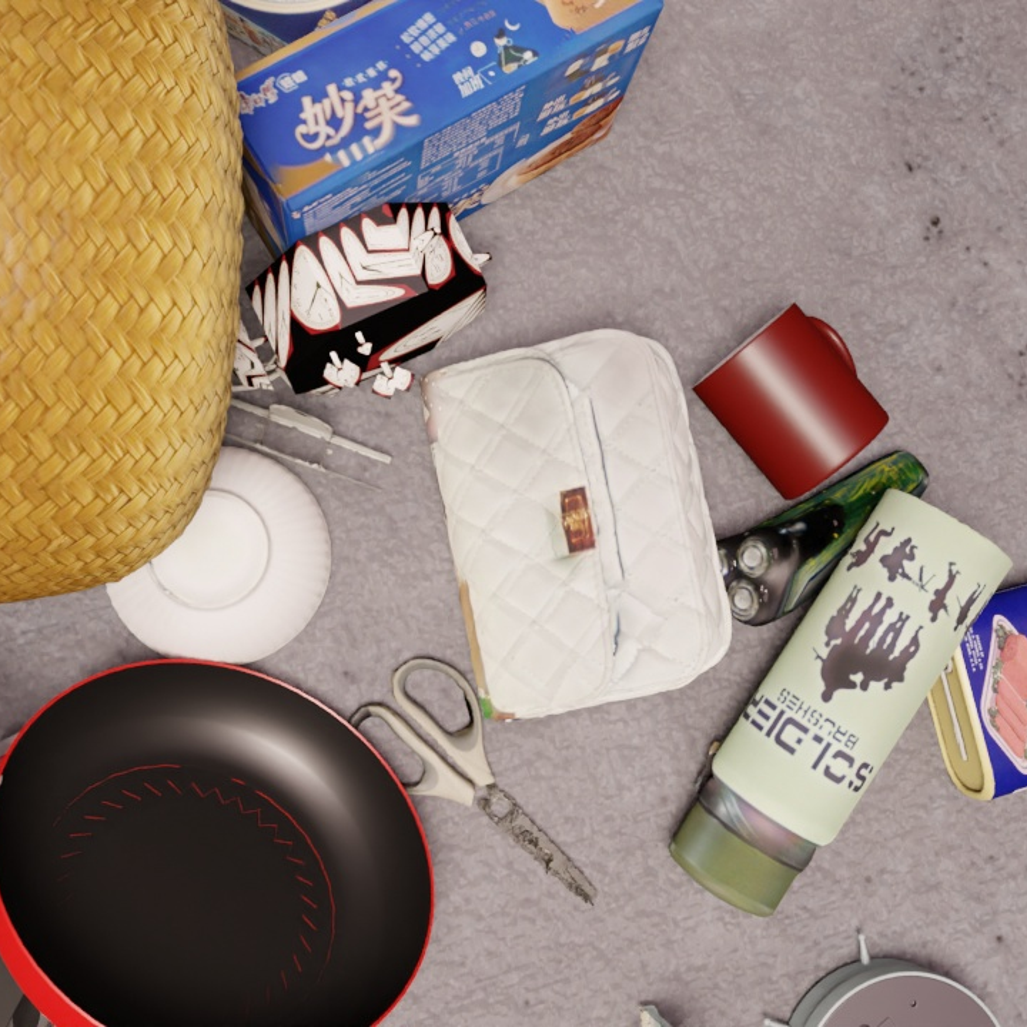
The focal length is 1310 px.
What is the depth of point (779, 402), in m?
0.696
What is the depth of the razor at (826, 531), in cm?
72.4
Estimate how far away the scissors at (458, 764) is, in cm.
70.4
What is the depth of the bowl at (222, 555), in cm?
66.7
